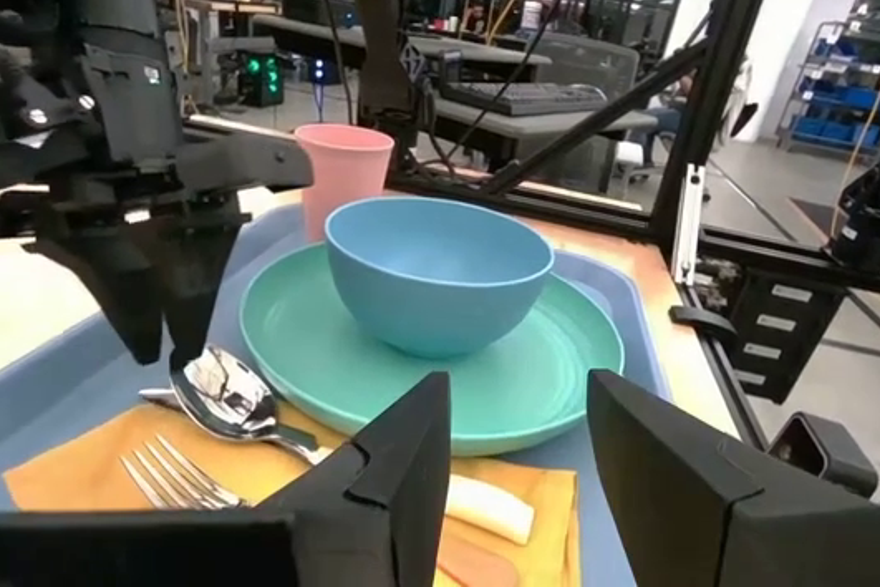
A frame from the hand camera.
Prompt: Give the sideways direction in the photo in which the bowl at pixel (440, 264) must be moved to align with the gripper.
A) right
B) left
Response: A

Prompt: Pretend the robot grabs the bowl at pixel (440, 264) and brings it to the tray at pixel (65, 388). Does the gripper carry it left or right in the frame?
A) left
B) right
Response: A

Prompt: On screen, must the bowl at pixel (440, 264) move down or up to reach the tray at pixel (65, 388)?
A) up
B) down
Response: B

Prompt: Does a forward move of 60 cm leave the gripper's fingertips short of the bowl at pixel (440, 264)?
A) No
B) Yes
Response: A

